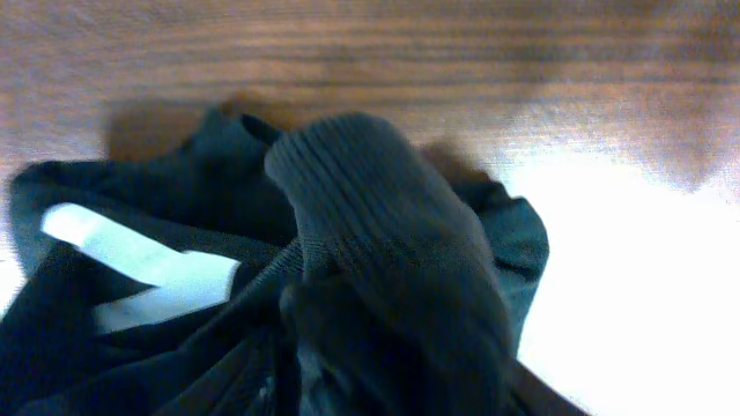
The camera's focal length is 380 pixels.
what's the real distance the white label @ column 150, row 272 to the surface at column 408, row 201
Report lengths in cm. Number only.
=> 10.0
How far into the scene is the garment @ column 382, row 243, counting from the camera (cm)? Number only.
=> 8.4
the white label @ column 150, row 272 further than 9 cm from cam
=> Yep
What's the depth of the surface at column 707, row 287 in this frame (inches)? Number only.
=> 8.5
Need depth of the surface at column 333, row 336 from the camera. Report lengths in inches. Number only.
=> 3.1
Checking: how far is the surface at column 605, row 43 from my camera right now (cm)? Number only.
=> 17.7
